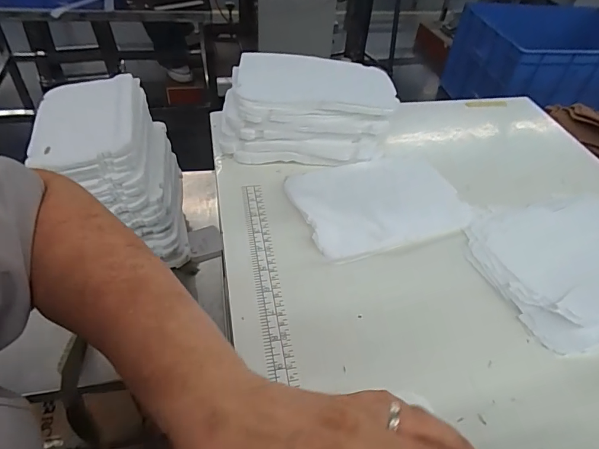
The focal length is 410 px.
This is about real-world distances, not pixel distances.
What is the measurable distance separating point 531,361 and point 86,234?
365mm

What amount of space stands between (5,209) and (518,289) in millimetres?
410

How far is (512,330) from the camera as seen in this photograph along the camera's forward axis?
0.362 m

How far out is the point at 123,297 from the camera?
25.0 centimetres

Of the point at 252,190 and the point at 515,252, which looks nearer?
the point at 515,252

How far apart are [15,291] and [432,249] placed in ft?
1.182

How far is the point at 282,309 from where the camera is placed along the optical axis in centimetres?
36.7

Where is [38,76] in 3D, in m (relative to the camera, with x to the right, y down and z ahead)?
(-1.053, -0.597, 1.684)

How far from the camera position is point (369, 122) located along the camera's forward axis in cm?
48.7

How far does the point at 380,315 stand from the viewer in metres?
0.368

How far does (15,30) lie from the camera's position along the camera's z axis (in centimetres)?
154.9

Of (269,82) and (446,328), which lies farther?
(269,82)

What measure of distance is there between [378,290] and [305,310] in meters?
0.074

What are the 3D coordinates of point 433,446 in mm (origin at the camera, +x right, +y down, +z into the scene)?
(68, 113, 204)

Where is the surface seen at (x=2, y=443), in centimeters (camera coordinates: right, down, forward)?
(-14.7, 10.8, 20.7)

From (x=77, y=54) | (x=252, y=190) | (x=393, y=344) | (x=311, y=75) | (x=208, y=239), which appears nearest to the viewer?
(x=393, y=344)

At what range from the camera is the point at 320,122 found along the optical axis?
480 millimetres

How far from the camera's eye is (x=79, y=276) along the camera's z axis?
0.261 meters

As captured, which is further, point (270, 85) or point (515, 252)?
point (270, 85)

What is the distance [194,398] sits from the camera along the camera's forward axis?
0.689 feet

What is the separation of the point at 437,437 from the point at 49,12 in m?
1.348

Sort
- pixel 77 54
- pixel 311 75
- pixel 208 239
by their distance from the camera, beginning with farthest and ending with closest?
1. pixel 77 54
2. pixel 208 239
3. pixel 311 75
